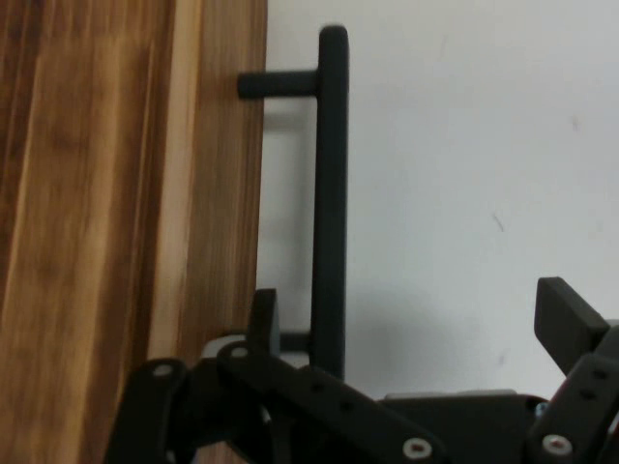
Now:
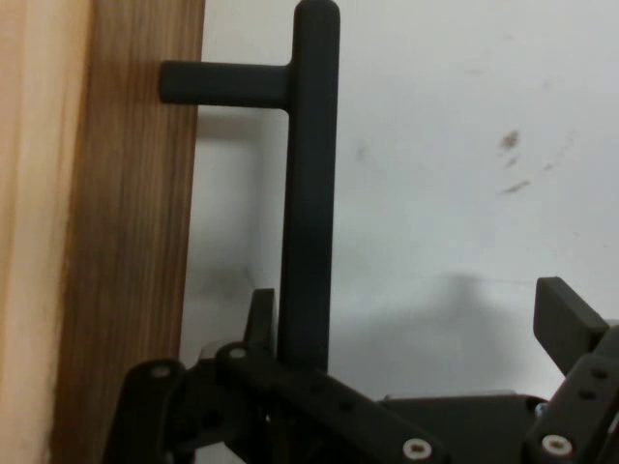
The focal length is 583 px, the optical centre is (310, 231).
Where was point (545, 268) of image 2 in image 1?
out of view
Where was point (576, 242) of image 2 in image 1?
out of view
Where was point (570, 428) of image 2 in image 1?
on the gripper
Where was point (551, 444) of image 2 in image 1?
on the gripper
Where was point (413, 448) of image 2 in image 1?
on the gripper
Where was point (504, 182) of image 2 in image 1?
out of view
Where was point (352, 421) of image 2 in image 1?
on the gripper
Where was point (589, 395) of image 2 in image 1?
on the gripper
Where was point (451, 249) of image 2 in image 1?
out of view
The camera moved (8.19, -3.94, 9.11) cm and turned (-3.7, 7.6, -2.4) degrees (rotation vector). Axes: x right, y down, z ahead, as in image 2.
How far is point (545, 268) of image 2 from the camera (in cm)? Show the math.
In image 1: out of view, so can't triangulate
Depth ≈ 23.2 cm
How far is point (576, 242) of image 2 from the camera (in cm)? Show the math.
In image 1: out of view, so can't triangulate
Depth ≈ 23.4 cm
